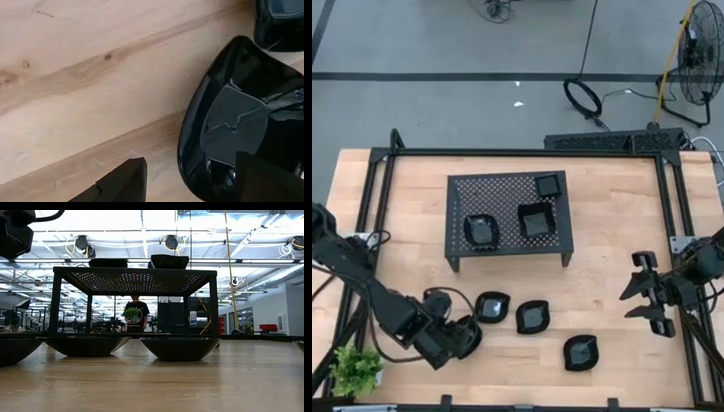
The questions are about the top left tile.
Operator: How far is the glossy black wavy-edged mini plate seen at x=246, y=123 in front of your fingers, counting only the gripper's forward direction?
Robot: 4 centimeters
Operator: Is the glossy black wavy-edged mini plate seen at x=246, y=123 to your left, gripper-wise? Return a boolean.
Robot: False
